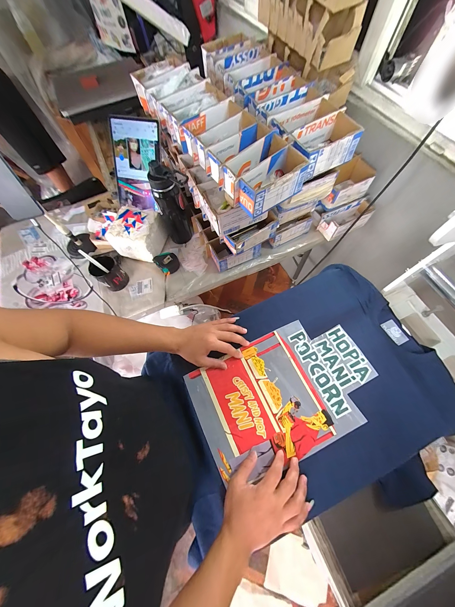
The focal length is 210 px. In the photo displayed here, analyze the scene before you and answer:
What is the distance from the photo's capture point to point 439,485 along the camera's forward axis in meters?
0.778

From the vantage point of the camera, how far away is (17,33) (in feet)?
4.916

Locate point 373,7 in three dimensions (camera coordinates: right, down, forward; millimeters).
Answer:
(369, -746, 532)

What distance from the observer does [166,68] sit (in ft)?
2.051

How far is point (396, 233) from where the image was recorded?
2.348 feet

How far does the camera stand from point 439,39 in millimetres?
559

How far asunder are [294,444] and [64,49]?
260.0 centimetres

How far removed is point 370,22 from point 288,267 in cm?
116.0

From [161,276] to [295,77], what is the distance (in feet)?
2.348

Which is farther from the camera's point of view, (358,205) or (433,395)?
(358,205)

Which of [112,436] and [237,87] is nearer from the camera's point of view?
[112,436]

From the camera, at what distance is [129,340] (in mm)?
424

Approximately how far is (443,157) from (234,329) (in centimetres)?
70.0

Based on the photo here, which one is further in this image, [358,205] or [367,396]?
[358,205]

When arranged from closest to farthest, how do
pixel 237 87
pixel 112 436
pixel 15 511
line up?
1. pixel 15 511
2. pixel 112 436
3. pixel 237 87

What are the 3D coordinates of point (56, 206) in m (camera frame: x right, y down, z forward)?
(-0.751, -0.427, 0.927)

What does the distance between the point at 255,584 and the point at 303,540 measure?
0.300m

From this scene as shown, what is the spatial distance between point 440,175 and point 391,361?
509mm

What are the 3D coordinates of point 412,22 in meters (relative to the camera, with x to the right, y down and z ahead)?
(0.543, -0.824, 0.619)

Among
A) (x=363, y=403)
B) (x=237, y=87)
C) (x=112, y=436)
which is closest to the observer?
(x=112, y=436)

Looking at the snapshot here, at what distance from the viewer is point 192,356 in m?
0.466

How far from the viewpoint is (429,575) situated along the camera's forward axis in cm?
36.7

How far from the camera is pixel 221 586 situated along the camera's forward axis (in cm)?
29.5
